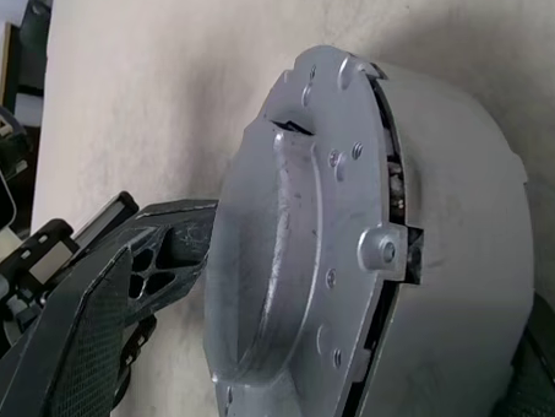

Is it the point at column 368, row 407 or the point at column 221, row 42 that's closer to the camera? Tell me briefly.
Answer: The closer one is the point at column 368, row 407.
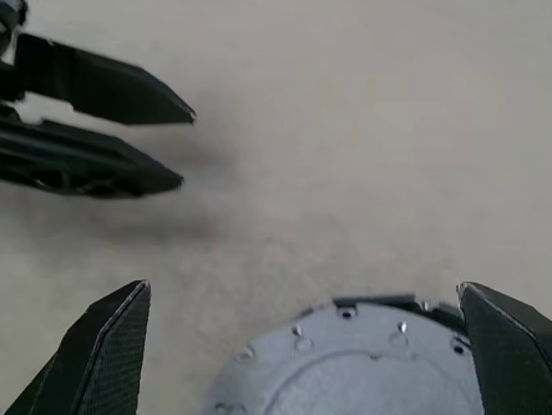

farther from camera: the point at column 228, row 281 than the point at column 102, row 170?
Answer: yes
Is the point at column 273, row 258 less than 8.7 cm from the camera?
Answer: no
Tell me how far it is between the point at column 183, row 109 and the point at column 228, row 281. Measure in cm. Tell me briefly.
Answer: That's roughly 7.4 cm.
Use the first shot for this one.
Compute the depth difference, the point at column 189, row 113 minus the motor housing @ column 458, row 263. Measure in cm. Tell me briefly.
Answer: Depth difference is 15.5 cm.
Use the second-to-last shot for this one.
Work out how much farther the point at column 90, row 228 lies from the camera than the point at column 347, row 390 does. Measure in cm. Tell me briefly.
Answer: It's 11.2 cm farther away.
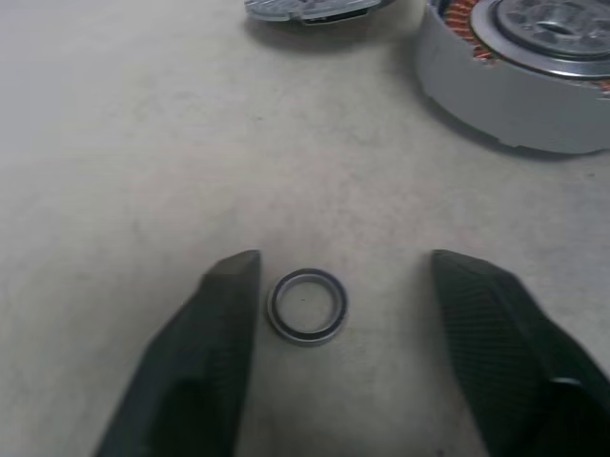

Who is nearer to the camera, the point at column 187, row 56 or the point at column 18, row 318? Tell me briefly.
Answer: The point at column 18, row 318, it seems.
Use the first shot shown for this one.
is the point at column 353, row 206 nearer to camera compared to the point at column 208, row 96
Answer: yes
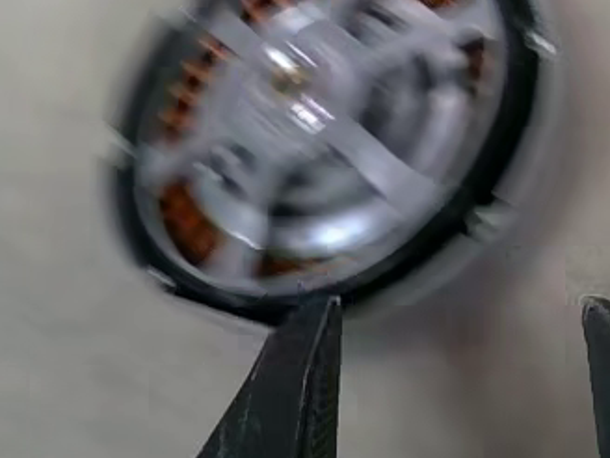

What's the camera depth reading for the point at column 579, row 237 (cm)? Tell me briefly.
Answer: The camera is 12.3 cm from the point at column 579, row 237.
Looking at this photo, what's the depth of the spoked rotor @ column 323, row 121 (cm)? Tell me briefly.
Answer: Roughly 13.5 cm from the viewpoint.
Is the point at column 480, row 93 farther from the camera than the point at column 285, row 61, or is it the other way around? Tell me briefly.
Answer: The point at column 285, row 61, I'd say.
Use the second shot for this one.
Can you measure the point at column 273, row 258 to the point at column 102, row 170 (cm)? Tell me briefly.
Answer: Best guess: 7.1 cm.
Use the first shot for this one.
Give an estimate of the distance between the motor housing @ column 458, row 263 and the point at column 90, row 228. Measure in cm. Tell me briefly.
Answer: Approximately 15.0 cm.
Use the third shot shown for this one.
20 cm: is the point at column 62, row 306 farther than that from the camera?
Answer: no
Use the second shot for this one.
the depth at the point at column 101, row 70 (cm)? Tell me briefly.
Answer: Somewhere near 19.5 cm.
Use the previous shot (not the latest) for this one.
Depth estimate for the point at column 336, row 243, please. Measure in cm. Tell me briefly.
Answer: The point at column 336, row 243 sits about 10.6 cm away.
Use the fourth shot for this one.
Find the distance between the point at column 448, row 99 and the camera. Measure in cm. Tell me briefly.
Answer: The camera is 12.6 cm from the point at column 448, row 99.
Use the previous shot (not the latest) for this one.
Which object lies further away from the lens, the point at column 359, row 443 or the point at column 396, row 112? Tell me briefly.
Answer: The point at column 396, row 112 is further.
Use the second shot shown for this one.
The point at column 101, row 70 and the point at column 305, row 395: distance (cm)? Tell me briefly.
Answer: About 14.8 cm apart.
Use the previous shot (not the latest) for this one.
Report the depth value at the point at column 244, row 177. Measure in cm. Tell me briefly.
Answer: Estimated at 12.1 cm.
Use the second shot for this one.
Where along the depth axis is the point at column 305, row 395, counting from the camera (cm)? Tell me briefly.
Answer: Approximately 11.9 cm.
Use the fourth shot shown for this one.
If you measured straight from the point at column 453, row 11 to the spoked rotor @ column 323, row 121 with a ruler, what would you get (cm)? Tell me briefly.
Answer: Straight line: 3.2 cm.
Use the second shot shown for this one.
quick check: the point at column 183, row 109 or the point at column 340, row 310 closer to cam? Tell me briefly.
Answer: The point at column 340, row 310 is closest.
